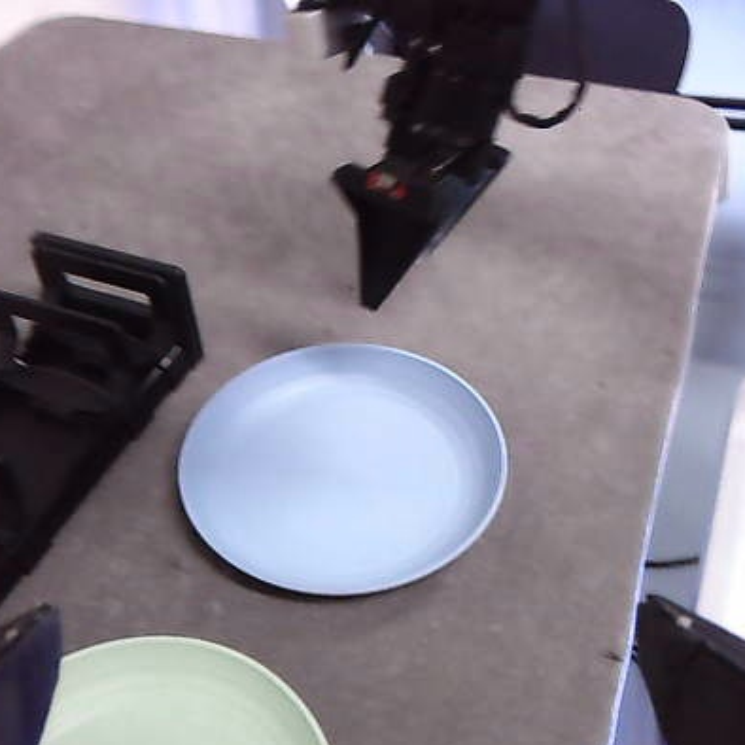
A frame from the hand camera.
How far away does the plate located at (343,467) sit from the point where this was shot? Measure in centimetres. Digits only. 54.8
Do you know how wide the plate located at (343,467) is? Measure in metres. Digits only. 0.202
